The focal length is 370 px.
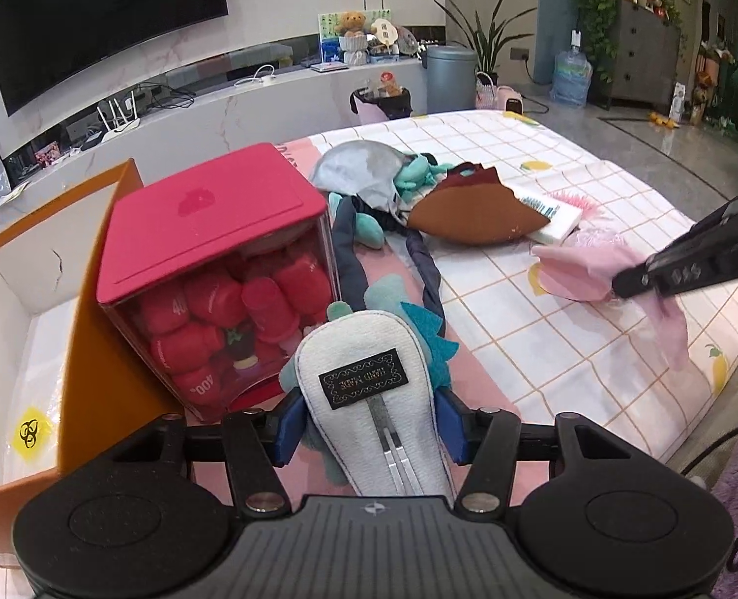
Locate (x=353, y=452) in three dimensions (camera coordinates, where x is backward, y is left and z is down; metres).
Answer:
(-0.130, 0.006, 0.058)

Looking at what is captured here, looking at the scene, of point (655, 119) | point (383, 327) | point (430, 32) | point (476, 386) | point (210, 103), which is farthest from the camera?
point (655, 119)

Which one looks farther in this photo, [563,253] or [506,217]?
[506,217]

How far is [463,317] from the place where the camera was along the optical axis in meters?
0.263

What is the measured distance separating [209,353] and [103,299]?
71 millimetres

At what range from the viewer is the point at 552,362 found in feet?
0.742

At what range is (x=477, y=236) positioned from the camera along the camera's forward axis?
297 mm

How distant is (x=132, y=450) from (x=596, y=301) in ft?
1.024

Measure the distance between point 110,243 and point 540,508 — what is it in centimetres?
21.1

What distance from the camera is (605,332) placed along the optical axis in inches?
9.44

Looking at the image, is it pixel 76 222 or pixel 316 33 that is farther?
pixel 316 33

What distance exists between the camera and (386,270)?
0.991 ft

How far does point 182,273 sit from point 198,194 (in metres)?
0.053

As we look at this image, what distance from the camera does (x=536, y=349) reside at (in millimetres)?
237

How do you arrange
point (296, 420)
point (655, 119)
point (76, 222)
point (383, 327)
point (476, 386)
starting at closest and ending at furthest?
1. point (296, 420)
2. point (383, 327)
3. point (476, 386)
4. point (76, 222)
5. point (655, 119)

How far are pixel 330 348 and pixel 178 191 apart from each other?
13.8 cm

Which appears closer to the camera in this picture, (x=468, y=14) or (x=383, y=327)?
(x=383, y=327)

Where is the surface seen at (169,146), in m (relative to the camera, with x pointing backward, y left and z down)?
(-1.361, 0.881, -0.683)

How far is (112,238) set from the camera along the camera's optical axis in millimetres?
164

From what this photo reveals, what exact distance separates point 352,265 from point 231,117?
1.483 metres

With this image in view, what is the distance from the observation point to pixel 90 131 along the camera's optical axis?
1.286m

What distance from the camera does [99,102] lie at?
1.229m

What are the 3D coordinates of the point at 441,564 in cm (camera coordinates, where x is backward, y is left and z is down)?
(-4.5, -1.1, 4.0)
